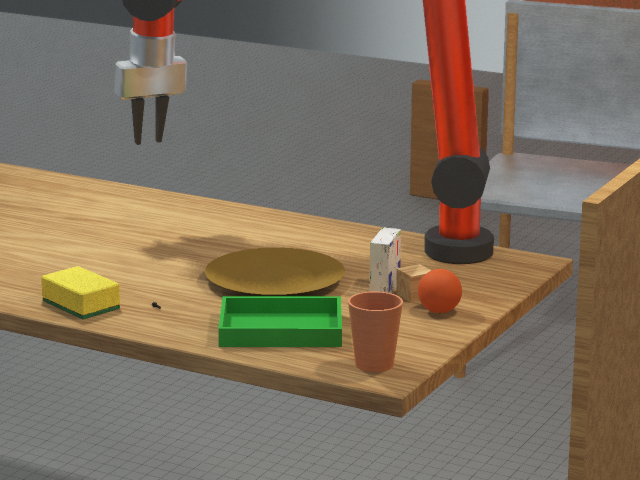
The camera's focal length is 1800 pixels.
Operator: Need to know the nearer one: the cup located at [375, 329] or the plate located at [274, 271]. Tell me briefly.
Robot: the cup
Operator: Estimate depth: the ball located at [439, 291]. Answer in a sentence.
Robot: It's roughly 2.67 m from the lens.
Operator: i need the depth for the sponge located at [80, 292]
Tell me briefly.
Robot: About 2.67 m.
